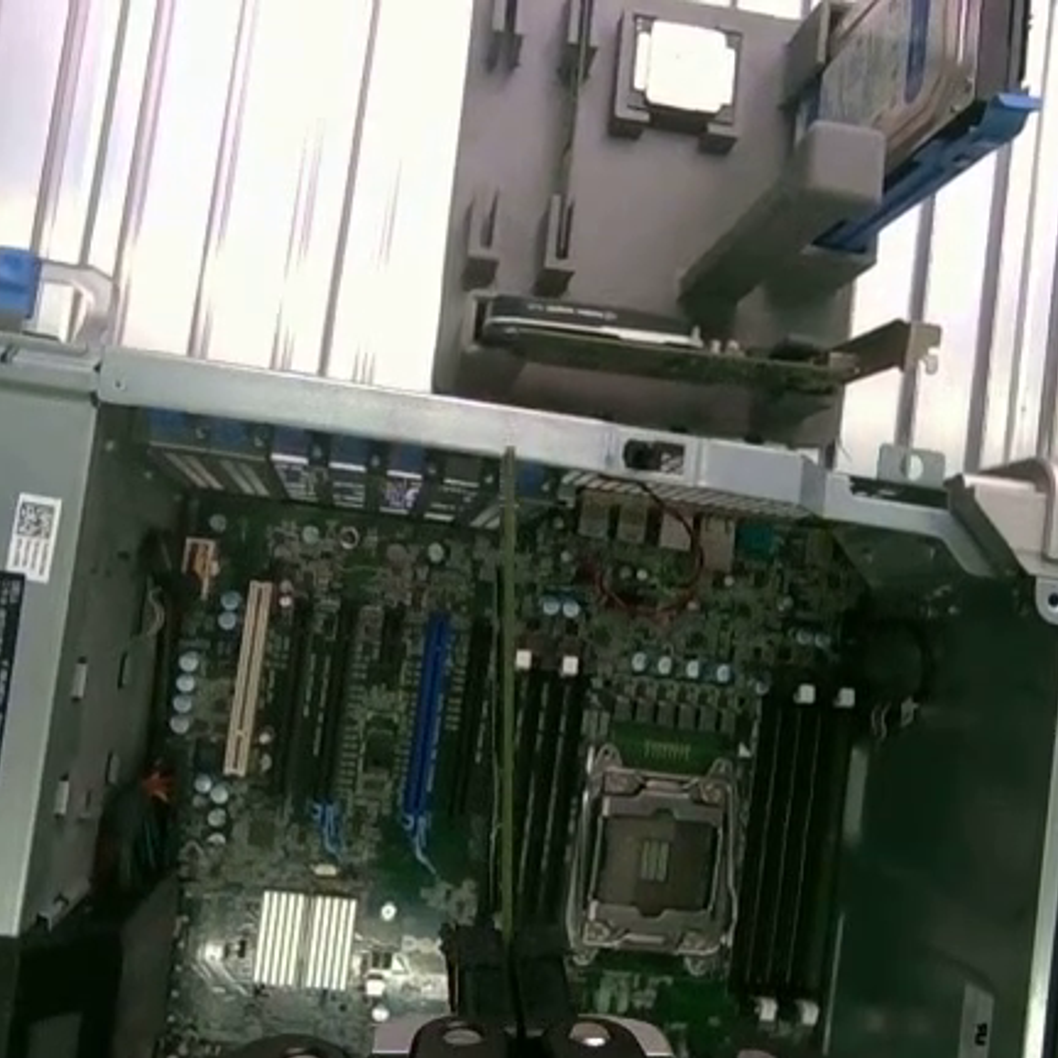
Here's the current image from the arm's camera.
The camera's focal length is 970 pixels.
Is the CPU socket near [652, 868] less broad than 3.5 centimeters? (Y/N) N
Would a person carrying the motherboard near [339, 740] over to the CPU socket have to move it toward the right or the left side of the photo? right
